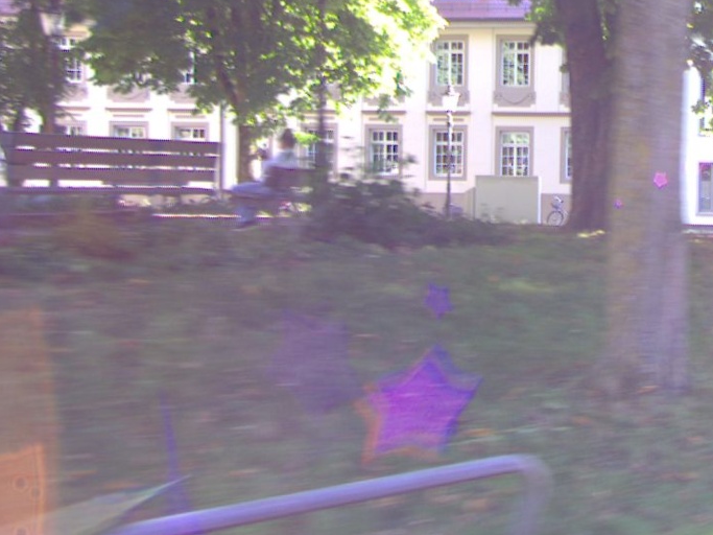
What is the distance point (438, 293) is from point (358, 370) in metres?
1.99

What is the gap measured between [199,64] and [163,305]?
63.8 feet

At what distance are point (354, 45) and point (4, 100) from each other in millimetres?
8198

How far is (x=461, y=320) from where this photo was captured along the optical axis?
23.4 ft

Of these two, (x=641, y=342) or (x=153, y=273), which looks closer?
(x=641, y=342)

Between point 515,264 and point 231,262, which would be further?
point 515,264

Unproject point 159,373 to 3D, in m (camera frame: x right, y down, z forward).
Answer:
(-0.96, 0.51, 5.57)

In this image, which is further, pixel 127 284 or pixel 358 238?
pixel 358 238

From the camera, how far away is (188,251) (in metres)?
7.88

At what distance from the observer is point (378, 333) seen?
653 cm

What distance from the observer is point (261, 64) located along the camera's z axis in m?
25.9

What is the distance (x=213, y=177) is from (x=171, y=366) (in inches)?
176

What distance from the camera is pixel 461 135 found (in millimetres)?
39707

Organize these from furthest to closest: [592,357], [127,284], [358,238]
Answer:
[358,238], [127,284], [592,357]

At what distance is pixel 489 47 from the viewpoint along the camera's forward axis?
128ft

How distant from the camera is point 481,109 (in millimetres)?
39187

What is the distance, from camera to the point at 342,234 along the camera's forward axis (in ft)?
31.9

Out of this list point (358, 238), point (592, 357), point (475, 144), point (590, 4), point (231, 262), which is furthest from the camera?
point (475, 144)

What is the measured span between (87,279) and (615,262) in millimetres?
3352

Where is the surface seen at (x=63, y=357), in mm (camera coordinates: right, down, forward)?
(-1424, 425, 5625)

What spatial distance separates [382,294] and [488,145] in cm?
3244

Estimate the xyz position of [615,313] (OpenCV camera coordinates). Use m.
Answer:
(1.52, 0.27, 5.97)

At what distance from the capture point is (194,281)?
727 cm
